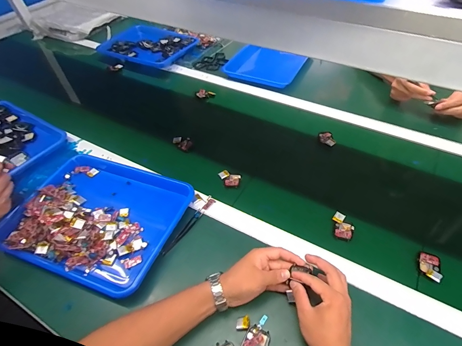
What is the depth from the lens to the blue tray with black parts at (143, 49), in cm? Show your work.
Edges: (96, 49), (198, 40)
Physical span parallel to the image plane ~ 40.7 cm
Apparent span = sqrt((198 - 96)**2 + (49 - 40)**2) = 102 px
Focal length ~ 280 px
Distance from the camera = focal length * physical span / apparent span = 280 * 40.7 / 102 = 111.7 cm
